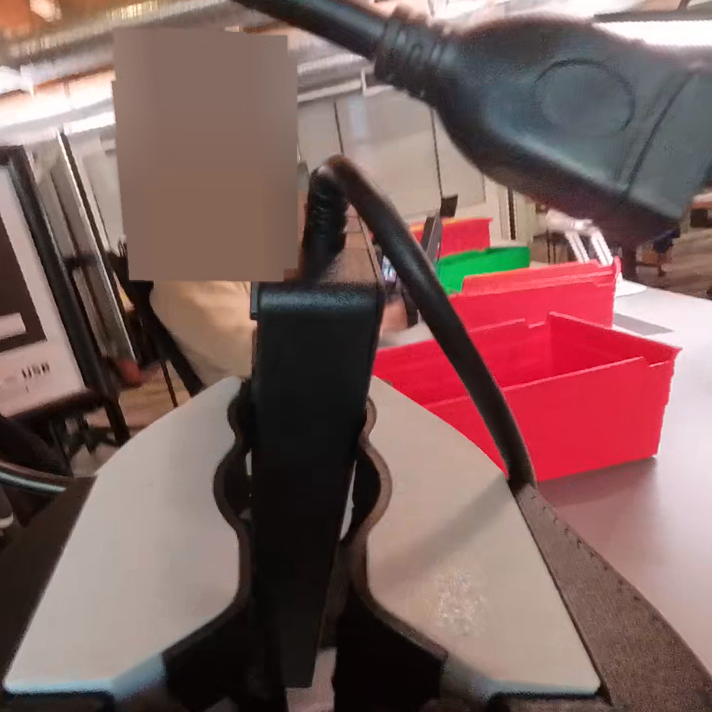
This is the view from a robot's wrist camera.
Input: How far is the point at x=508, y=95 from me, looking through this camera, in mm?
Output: 72 millimeters
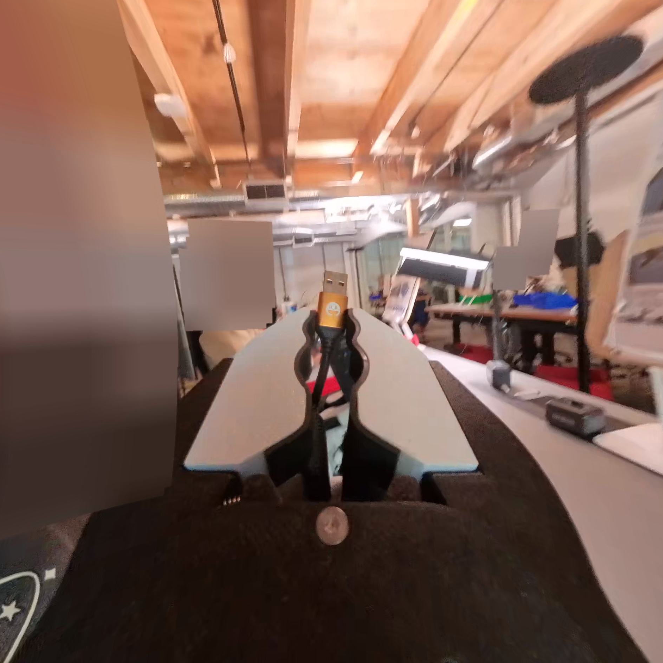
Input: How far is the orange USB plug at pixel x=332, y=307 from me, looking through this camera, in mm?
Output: 135 millimeters
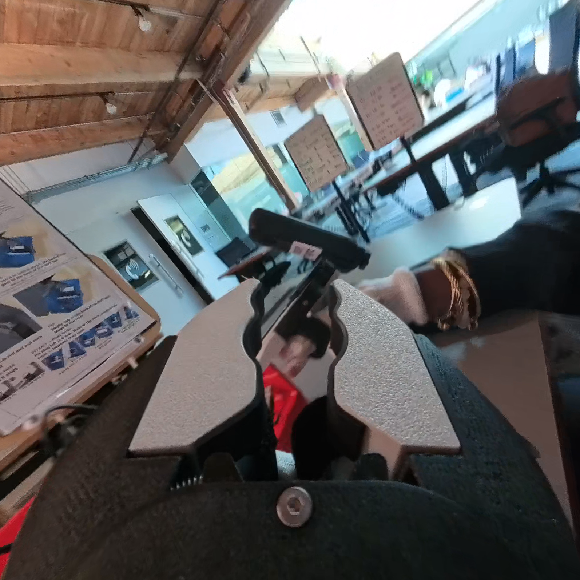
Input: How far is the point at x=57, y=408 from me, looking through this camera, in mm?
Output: 459 millimeters
